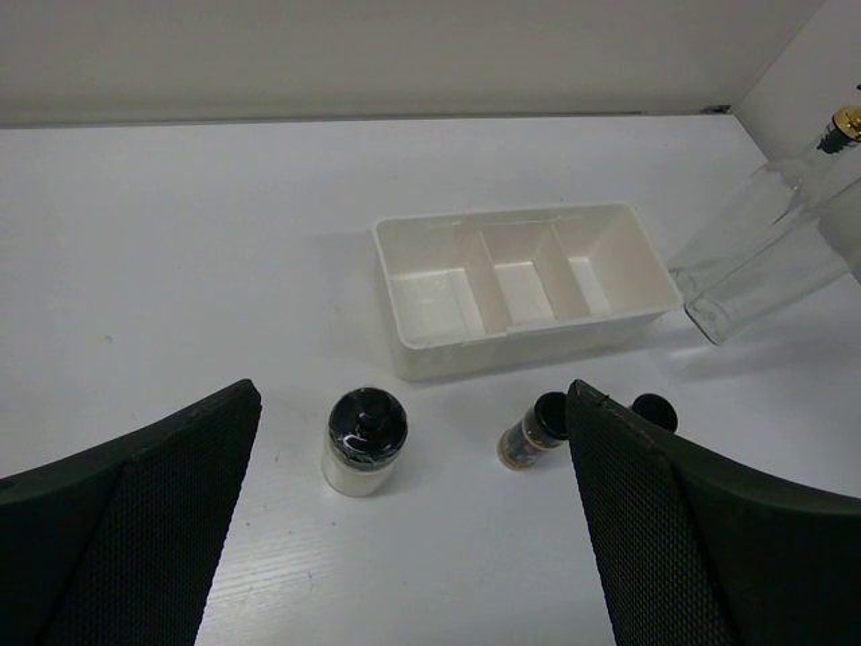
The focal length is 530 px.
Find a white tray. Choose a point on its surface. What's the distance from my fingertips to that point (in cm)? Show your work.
Where the fingertips would meet: at (408, 387), depth ≈ 14.9 cm
White tray: at (479, 283), depth ≈ 57.5 cm
Ahead = object depth - fingertip depth = 57.5 - 14.9 = 42.6 cm
Right of the fingertips ≈ 6.0 cm
Down from the fingertips ≈ -6.5 cm
Distance = √(ahead² + right² + down²) = √(42.6² + 6.0² + (-6.5)²) = 43.5 cm
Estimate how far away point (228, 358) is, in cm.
50.0
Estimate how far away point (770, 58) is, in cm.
83.1
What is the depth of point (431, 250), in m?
0.56
